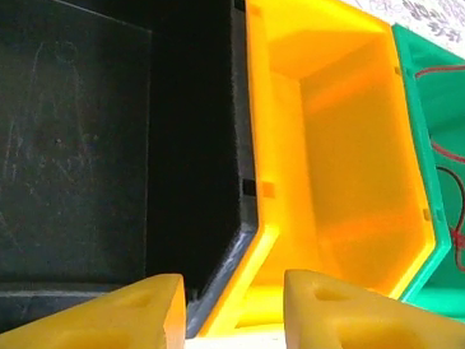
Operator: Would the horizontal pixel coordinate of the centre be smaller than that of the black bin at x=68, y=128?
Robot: no
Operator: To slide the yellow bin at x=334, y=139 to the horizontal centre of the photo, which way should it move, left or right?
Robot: left
